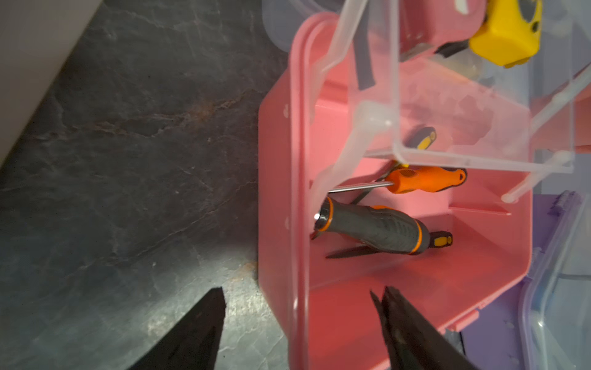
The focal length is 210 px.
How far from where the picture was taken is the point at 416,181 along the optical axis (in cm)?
18.7

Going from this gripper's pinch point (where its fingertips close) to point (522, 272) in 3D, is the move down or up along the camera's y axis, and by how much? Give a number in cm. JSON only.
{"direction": "down", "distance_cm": 2.7}

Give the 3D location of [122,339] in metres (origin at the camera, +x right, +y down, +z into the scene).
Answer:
(-0.092, 0.077, 0.109)

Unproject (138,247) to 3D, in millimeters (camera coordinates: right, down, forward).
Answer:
(-85, 33, 112)

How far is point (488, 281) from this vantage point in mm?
176

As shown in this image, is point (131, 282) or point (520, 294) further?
point (520, 294)

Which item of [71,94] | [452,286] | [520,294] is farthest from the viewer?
[520,294]

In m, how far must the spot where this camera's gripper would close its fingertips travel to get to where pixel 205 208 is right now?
0.07

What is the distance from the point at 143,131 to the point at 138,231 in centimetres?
5.0

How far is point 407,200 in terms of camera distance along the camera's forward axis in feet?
0.70

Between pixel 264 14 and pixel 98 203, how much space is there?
0.483ft

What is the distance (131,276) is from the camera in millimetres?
111

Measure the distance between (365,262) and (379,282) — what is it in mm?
20

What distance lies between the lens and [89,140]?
0.10 meters

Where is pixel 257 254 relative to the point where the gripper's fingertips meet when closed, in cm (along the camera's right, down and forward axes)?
(-2.8, -0.4, 4.9)

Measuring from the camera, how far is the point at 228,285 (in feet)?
0.44

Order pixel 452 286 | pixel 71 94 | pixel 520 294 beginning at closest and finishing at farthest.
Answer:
pixel 71 94 → pixel 452 286 → pixel 520 294

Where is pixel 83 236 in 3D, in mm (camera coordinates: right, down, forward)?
(-105, 24, 101)

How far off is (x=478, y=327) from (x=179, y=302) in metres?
0.33

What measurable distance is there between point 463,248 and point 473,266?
42mm

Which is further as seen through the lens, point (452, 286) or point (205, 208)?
point (452, 286)

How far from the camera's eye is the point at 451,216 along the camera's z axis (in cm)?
25.3

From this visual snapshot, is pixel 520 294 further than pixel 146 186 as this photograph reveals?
Yes

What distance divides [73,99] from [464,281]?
28.5 centimetres

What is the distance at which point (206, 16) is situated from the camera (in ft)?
0.41

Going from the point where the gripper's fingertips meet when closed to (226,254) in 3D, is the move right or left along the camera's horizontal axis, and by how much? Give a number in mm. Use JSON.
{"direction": "left", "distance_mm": 46}

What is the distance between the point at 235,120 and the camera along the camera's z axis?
135 millimetres
